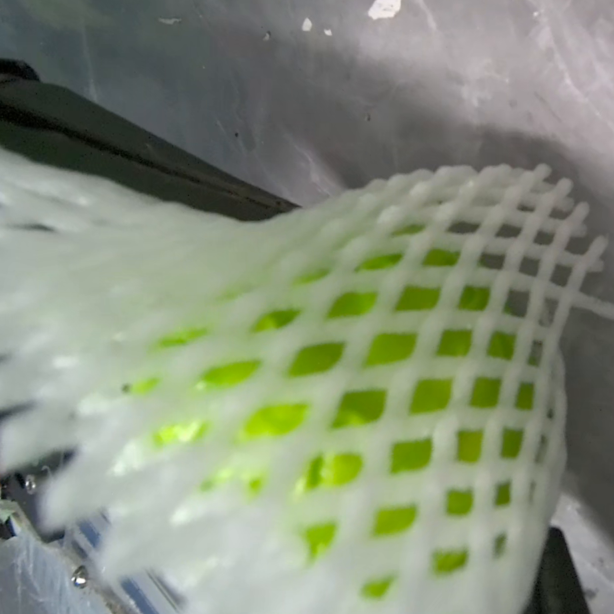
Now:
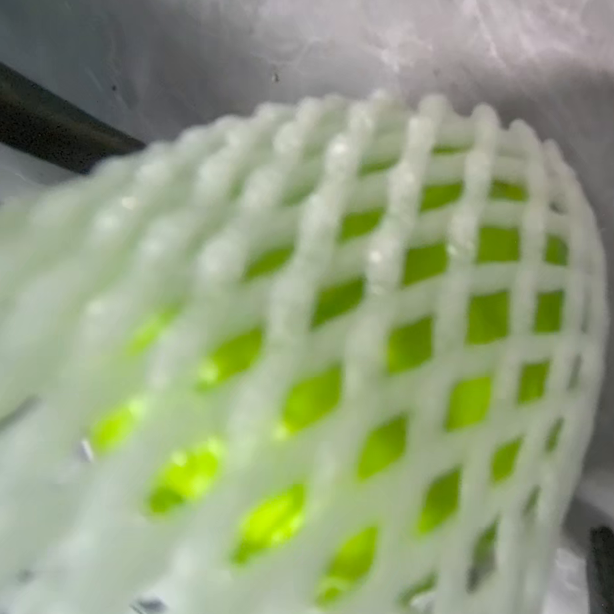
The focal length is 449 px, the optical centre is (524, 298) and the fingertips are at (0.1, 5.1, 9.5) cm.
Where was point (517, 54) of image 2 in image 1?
[591, 81]
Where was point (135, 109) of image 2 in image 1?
[252, 152]
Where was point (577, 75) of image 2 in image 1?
out of view
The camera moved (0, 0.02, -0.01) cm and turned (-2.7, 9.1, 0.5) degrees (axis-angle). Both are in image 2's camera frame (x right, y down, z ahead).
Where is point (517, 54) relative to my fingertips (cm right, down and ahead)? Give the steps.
Match in image 1: (591, 81)
Lens distortion: small
Corrected for the turn = (591, 81) rotated by (2.7, -9.1, -0.5) degrees = (518, 56)
Shift in y = 56 - 54 = 2 px, too small to triangulate
Estimated depth ≈ 10.7 cm
Right of the camera ≈ -0.2 cm
Down from the camera ≈ -5.4 cm
From the fingertips = (right, down, depth) - fingertips = (-0.2, -5.4, 10.7) - (0.1, 5.1, 9.5) = (-0.3, -10.5, 1.2) cm
Between the fingers? no
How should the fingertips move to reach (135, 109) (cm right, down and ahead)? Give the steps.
Match in image 1: (252, 152)
Lens distortion: small
Corrected for the turn = (252, 152) rotated by (2.7, -9.1, -0.5) degrees = (135, 112)
Shift in y = 112 - 109 = 3 px, too small to triangulate
Estimated depth ≈ 14.7 cm
Right of the camera ≈ -12.9 cm
Down from the camera ≈ -5.8 cm
From the fingertips = (right, down, depth) - fingertips = (-12.9, -5.8, 14.7) - (0.1, 5.1, 9.5) = (-13.0, -10.9, 5.2) cm
Between the fingers? no
